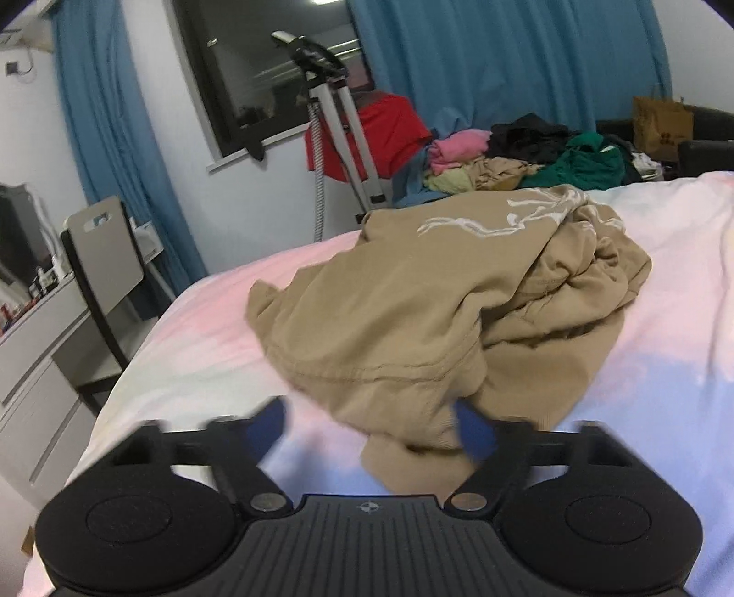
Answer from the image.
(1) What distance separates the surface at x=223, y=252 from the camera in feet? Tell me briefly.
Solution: The camera sees the surface at x=223, y=252 at a depth of 5.1 feet.
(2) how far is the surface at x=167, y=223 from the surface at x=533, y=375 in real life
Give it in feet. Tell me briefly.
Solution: Straight-line distance, the surface at x=533, y=375 to the surface at x=167, y=223: 5.6 feet.
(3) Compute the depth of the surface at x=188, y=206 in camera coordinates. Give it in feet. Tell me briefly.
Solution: The z-distance from the camera to the surface at x=188, y=206 is 4.7 feet.
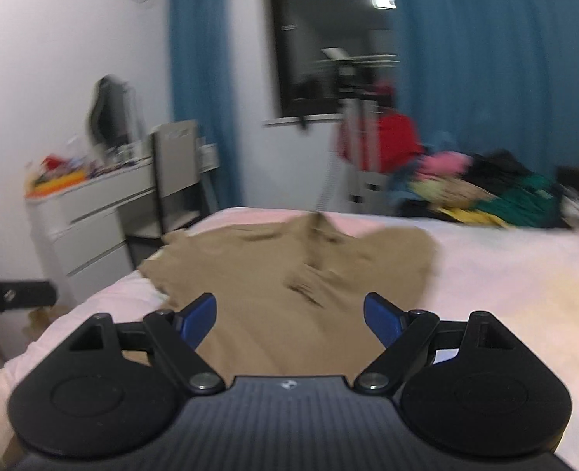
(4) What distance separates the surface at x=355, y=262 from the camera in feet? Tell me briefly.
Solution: The camera sees the surface at x=355, y=262 at a depth of 1.4 feet.
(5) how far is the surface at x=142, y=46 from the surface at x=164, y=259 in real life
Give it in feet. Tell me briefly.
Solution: Straight-line distance, the surface at x=164, y=259 to the surface at x=142, y=46: 5.9 feet.
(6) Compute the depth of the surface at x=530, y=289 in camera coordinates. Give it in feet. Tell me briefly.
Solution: The z-distance from the camera to the surface at x=530, y=289 is 1.0 feet.
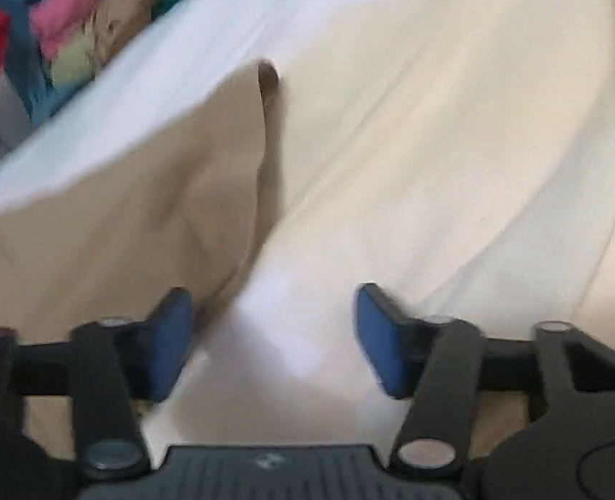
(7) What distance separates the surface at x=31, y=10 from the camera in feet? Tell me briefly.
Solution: The camera sees the surface at x=31, y=10 at a depth of 3.2 feet.
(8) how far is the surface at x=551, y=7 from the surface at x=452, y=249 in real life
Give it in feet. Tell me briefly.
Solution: Straight-line distance, the surface at x=452, y=249 to the surface at x=551, y=7: 0.3 feet.
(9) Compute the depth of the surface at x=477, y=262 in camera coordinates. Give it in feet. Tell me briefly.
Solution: The z-distance from the camera to the surface at x=477, y=262 is 0.4 feet.
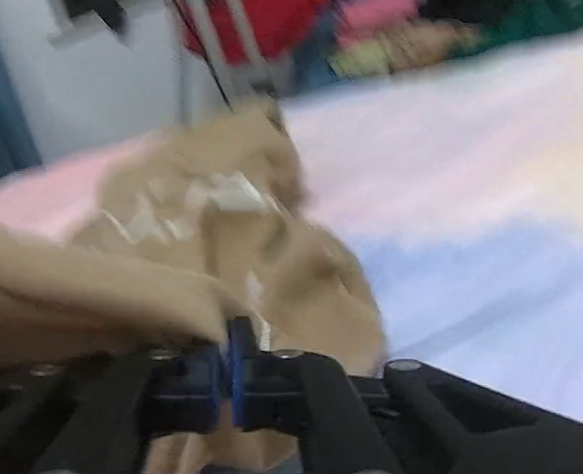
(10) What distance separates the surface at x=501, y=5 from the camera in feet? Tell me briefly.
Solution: The camera sees the surface at x=501, y=5 at a depth of 3.7 feet.
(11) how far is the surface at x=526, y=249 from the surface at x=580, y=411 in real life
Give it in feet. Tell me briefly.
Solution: Straight-line distance, the surface at x=580, y=411 to the surface at x=526, y=249: 0.4 feet.
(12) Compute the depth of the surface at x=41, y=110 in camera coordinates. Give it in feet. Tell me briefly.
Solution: The z-distance from the camera to the surface at x=41, y=110 is 5.7 feet.
